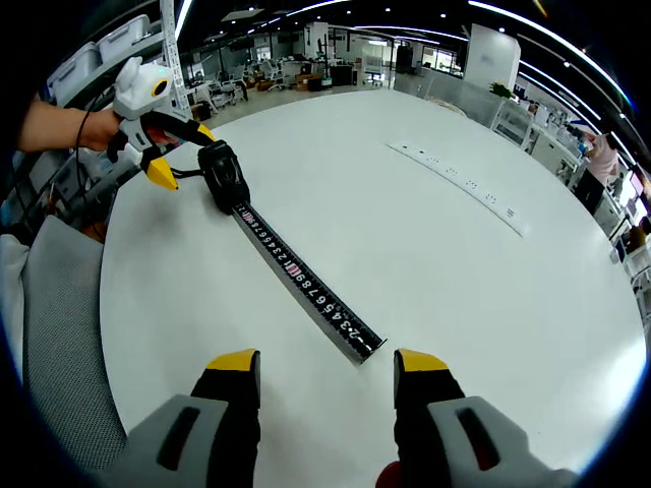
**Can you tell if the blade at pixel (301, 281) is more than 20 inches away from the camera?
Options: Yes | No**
No

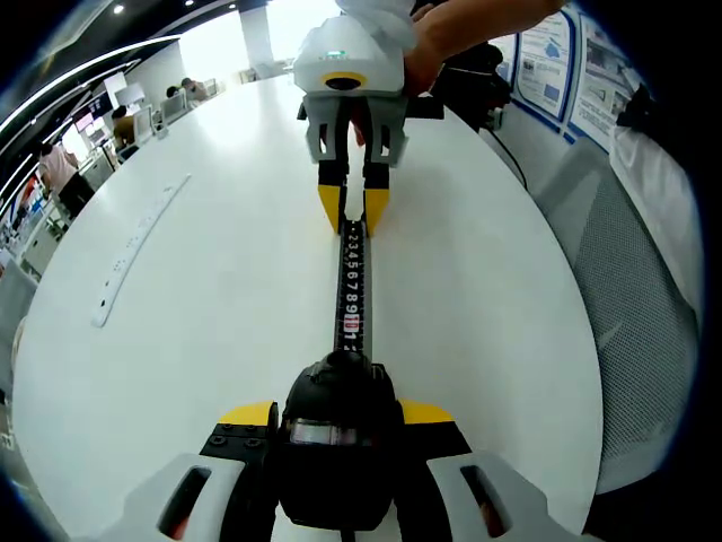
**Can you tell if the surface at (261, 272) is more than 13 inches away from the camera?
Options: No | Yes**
No

